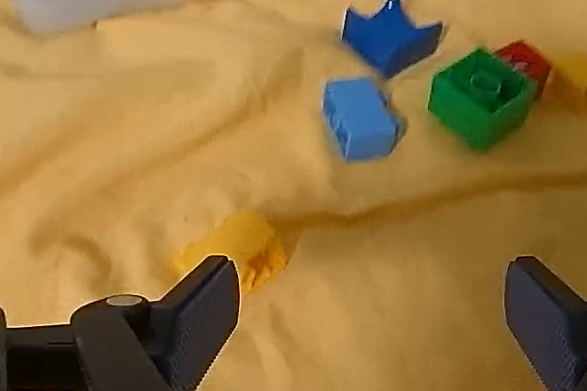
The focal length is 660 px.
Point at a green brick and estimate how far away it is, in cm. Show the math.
Position in the image: (482, 96)
Edges: (446, 68), (517, 127)
Apparent span = sqrt((517 - 446)^2 + (127 - 68)^2) = 92 px
True span ≈ 3.8 cm
Distance = focal length * true span / apparent span = 660 * 3.8 / 92 = 27.3 cm
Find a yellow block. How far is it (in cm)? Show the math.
Position in the image: (245, 236)
Edges: (210, 231), (253, 290)
Apparent span = sqrt((253 - 210)^2 + (290 - 231)^2) = 73 px
True span ≈ 2.4 cm
Distance = focal length * true span / apparent span = 660 * 2.4 / 73 = 21.7 cm
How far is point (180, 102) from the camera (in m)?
0.259
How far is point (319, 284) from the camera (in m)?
0.218
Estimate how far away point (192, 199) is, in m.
0.239
